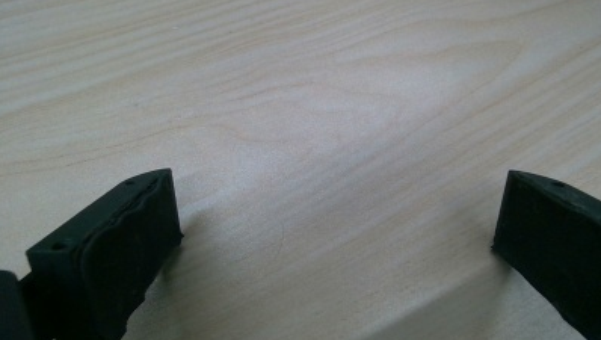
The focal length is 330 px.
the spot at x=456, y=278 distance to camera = 97 mm
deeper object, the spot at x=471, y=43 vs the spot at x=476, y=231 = The spot at x=471, y=43
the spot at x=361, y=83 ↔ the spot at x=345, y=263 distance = 67 mm
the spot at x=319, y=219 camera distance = 104 mm
